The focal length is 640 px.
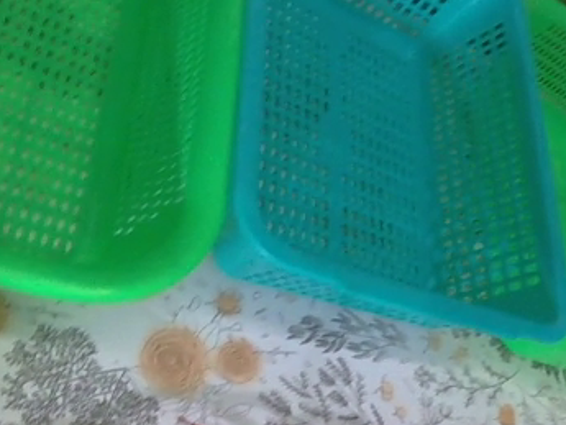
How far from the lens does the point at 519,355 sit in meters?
0.531

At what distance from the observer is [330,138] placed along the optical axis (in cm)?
51.8

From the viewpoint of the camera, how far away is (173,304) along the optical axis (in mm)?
388

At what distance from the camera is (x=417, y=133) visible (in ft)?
1.906

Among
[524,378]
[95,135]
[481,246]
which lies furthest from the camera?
[524,378]

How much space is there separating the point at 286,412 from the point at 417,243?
0.639 feet

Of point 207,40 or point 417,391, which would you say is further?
point 417,391

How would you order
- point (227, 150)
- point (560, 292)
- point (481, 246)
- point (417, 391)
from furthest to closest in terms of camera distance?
point (481, 246), point (417, 391), point (560, 292), point (227, 150)

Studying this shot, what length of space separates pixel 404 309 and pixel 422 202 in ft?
0.721

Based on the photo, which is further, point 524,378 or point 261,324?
point 524,378

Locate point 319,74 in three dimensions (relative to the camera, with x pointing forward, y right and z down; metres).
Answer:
(0.541, 0.031, -0.112)

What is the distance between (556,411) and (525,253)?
0.572 ft

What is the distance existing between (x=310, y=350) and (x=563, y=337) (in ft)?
0.564

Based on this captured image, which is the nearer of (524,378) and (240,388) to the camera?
(240,388)

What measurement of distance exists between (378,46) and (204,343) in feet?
1.121

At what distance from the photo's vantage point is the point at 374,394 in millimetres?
439

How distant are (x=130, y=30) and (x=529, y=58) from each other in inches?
12.68

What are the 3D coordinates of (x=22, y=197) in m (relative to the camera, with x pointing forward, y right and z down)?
(0.365, -0.142, -0.007)

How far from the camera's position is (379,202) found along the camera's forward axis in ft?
1.703

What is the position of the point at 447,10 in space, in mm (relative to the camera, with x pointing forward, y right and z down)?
(599, 152, -184)

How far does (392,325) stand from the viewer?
1.559 feet

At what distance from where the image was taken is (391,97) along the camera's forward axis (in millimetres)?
581

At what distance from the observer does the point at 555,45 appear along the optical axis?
656 mm
